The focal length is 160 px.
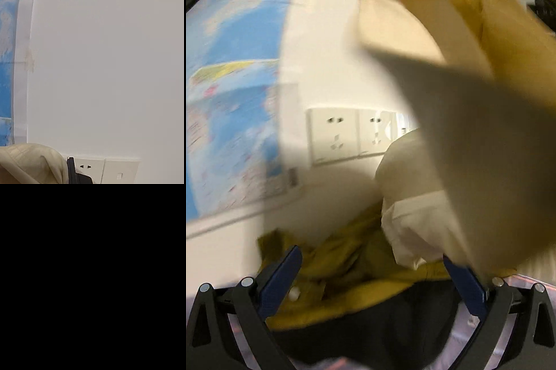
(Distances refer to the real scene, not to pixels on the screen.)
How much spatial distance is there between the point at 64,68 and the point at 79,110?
0.284 ft

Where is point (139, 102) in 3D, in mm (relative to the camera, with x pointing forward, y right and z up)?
(325, 98, -18)

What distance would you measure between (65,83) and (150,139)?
0.210 meters

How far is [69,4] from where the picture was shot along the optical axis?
0.315 metres

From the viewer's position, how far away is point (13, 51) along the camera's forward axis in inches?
11.98

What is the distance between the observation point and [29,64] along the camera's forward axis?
311 mm

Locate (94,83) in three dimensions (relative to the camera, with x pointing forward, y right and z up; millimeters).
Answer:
(320, 6, 16)

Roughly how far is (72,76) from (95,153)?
15.9 centimetres

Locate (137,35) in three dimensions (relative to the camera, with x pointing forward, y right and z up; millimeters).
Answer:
(328, 99, 123)

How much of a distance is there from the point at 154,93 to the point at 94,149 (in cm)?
17.2

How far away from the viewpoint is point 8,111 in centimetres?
30.6

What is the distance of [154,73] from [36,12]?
0.277 m

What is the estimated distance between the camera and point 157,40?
0.332m

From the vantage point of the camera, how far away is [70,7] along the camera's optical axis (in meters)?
0.315

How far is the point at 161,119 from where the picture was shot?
0.327 m

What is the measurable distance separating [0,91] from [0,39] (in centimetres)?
11.7

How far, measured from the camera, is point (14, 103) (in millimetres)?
307

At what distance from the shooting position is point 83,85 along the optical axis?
0.318 m
